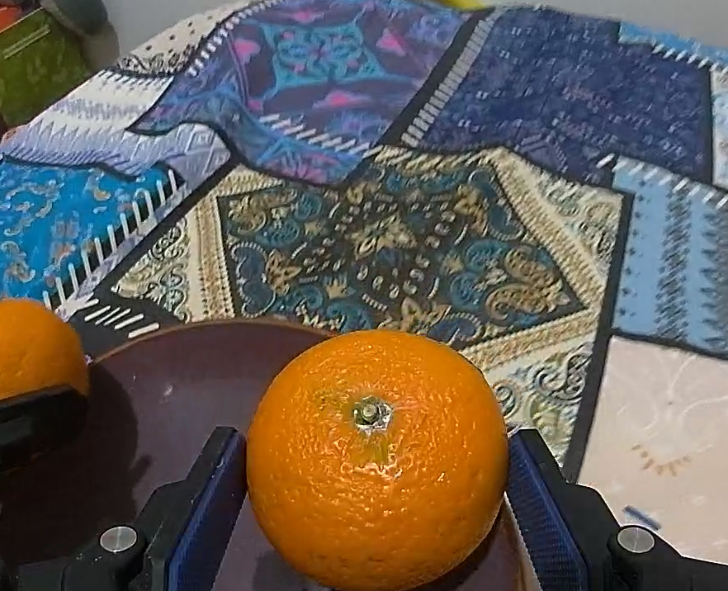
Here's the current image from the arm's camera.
Q: What is the distance between the surface at (414, 452) and the surface at (319, 317), measured point to point?
A: 5.1 in.
Q: please estimate depth for the surface at (700, 5)
A: 32.3 in.
Q: From the camera, how far is the surface at (582, 7)?
A: 36.8 in.
Q: What distance is the surface at (672, 505) from the camera at?
A: 5.6 in.
Q: distance from camera to the surface at (314, 96)?
A: 14.0 in.
